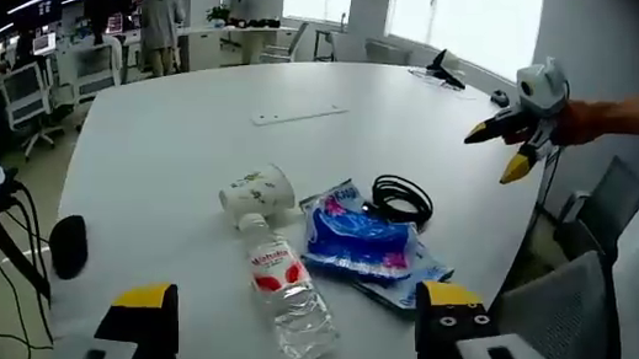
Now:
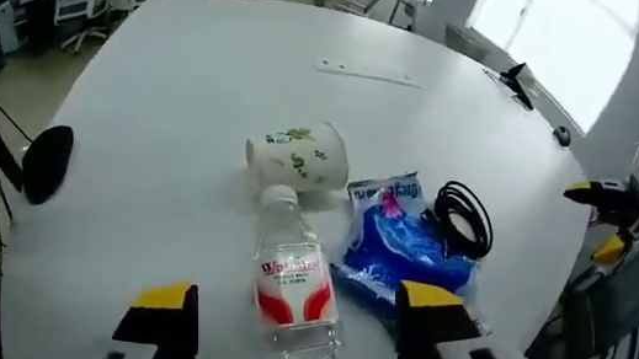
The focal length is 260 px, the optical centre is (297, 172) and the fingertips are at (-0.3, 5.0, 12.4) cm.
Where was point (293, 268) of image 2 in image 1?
[271, 257]
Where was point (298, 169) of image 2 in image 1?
[258, 198]
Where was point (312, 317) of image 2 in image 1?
[293, 280]
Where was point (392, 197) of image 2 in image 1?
[334, 202]
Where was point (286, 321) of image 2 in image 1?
[277, 287]
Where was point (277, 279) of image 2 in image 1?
[264, 266]
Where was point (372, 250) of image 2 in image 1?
[328, 240]
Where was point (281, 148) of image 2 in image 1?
[243, 188]
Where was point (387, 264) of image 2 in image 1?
[342, 246]
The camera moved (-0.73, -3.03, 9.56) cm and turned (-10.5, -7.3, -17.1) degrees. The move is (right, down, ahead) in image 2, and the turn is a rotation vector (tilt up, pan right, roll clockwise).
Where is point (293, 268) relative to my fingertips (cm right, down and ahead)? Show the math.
Same point in image 1: (271, 257)
Lens distortion: small
Corrected for the turn = (271, 257) rotated by (10.5, 7.3, 17.1) degrees = (288, 201)
Parallax in y = 201 - 268 = -67 px
Pixels from centre = 201 - 172 = 29 px
Depth = (focal length * move down - pixels from centre * move ahead) / parallax = (260 * (-3.03) - 29 * 9.56) / (-67) = (-787.8 - 277.24) / (-67) = -1065.04 / (-67) = 15.9 cm
Right of the camera ≈ -0.3 cm
Down from the camera ≈ 6.2 cm
Offset = (right, down, depth) - fingertips = (-0.3, 6.2, 15.9) - (-0.3, 5.0, 12.4) = (0.0, 1.2, 3.5) cm
Between the fingers? no
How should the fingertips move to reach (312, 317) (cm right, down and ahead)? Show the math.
Same point in image 1: (293, 280)
Lens distortion: too large to triangulate
Depth ≈ 13.7 cm
Right of the camera ≈ 0.9 cm
Down from the camera ≈ 8.7 cm
Offset = (right, down, depth) - fingertips = (0.9, 8.7, 13.7) - (-0.3, 5.0, 12.4) = (1.2, 3.7, 1.3) cm
Between the fingers? no
